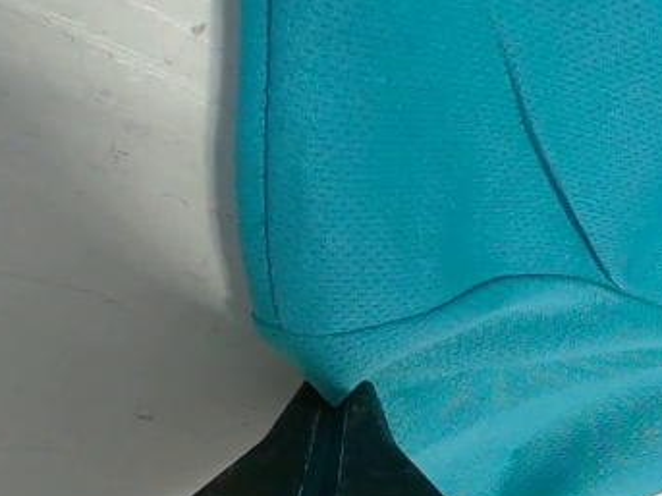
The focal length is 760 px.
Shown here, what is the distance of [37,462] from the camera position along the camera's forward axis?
134 mm

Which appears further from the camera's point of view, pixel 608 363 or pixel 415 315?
pixel 608 363

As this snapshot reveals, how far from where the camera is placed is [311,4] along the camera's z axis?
0.341 ft

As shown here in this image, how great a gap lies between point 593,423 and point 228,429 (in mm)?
97

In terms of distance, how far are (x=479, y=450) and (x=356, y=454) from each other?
8.7 centimetres

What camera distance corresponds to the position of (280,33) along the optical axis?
10.5cm

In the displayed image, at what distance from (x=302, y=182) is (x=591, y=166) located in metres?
0.057

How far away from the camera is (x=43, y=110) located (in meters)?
0.099

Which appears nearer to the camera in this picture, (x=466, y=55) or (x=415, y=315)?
(x=466, y=55)

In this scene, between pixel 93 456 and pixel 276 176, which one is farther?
pixel 93 456

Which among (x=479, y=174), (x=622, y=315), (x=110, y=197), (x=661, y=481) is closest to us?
(x=110, y=197)

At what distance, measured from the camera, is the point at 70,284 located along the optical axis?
4.53 inches

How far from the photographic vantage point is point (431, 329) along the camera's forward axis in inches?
5.70

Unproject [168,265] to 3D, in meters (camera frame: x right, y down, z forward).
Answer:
(-0.025, 0.003, 0.120)

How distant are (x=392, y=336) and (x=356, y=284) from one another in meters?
0.016

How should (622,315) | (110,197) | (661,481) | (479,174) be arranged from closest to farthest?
(110,197), (479,174), (622,315), (661,481)

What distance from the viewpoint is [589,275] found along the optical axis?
6.18 inches

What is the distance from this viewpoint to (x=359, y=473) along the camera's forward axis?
0.093m

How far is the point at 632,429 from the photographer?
193mm

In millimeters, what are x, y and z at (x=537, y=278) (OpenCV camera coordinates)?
(42, 6, 151)

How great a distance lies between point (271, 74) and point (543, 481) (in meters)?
0.136

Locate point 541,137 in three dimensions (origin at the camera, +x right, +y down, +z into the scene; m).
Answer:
(0.037, -0.019, 0.132)

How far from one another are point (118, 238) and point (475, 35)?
6.2 centimetres
